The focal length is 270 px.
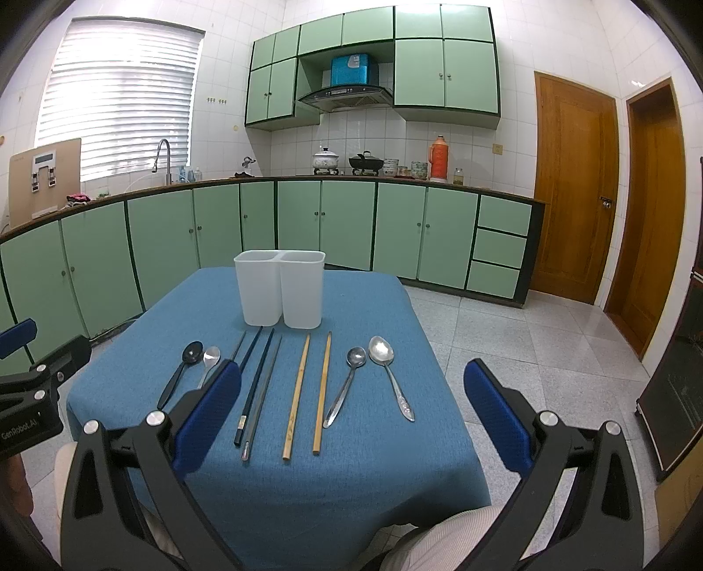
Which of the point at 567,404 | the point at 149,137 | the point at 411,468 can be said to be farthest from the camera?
the point at 149,137

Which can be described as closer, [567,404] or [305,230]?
[567,404]

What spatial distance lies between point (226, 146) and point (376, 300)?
2411 millimetres

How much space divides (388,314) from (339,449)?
31.1 cm

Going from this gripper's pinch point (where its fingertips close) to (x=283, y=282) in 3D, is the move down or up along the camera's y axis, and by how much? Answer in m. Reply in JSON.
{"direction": "up", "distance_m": 0.048}

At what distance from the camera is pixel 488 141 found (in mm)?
1803

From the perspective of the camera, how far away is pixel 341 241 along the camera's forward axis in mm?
2121

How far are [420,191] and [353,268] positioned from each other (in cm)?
80.4

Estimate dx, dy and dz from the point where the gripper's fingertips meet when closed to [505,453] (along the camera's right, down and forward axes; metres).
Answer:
(0.050, 0.019, -0.061)

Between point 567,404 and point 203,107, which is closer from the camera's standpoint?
point 567,404

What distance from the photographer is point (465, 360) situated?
119.0 cm

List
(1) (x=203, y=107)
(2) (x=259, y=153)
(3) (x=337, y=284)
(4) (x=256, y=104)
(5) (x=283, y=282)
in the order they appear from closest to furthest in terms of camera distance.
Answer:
(5) (x=283, y=282)
(3) (x=337, y=284)
(1) (x=203, y=107)
(4) (x=256, y=104)
(2) (x=259, y=153)

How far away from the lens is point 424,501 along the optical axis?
19.6cm

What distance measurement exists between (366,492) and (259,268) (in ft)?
1.155

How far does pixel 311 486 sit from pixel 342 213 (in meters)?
1.982

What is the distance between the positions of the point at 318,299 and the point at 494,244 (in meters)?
1.581

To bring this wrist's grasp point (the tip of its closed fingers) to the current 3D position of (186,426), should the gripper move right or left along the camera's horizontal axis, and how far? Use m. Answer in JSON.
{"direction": "left", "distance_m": 0.052}

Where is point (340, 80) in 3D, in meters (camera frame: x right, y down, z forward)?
(-0.108, -1.809, 1.830)

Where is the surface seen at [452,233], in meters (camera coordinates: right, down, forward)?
(0.679, -0.382, 1.729)

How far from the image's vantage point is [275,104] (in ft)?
6.572

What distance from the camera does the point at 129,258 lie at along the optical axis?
1.144 meters

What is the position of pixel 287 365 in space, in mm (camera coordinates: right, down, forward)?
(-92, 108, 365)

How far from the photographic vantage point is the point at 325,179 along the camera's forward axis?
78.14 inches

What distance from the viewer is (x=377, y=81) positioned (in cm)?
194.0

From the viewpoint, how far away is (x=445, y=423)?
277mm

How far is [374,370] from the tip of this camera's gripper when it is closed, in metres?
0.253

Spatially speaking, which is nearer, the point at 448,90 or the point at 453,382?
the point at 453,382
